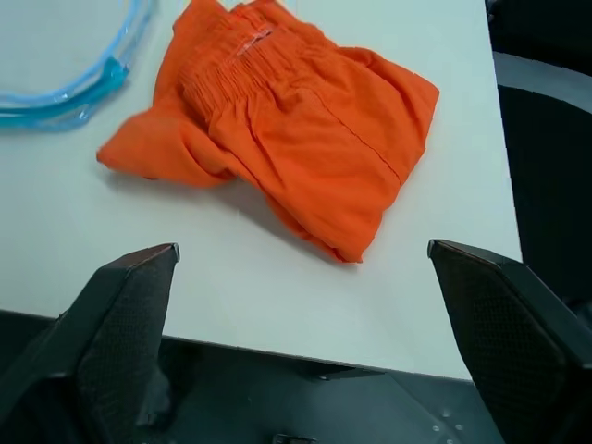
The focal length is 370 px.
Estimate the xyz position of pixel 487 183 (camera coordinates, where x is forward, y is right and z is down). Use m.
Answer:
(0.284, 0.155, -0.029)

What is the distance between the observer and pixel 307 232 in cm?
24.6

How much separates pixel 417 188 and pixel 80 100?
26.6cm

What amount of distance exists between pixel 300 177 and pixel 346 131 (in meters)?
0.048

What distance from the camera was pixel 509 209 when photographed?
27.4 cm

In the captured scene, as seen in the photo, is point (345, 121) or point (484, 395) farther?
point (345, 121)

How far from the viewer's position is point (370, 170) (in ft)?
0.802

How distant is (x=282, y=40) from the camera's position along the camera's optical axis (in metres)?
0.284

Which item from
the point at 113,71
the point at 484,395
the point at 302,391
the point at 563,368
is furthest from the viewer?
the point at 302,391

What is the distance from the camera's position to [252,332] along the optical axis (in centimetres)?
22.0

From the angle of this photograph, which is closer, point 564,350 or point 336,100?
point 564,350

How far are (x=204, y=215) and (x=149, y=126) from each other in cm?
6.9

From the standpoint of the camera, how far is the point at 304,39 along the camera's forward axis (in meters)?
0.293

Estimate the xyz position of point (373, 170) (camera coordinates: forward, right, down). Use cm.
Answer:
(24.4, 5.6, -3.3)

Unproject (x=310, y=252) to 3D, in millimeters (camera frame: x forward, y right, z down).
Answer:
(245, 14, 22)

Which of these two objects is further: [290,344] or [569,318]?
[290,344]

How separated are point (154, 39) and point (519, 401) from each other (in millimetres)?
360

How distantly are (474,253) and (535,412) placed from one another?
0.107 feet

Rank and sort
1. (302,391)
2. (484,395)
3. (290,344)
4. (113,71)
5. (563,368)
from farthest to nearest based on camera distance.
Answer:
(302,391)
(113,71)
(290,344)
(484,395)
(563,368)

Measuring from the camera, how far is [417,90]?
283 millimetres

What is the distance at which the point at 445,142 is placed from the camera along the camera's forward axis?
30.0 cm

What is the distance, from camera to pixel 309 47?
0.944 feet

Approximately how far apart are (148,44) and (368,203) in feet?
0.788
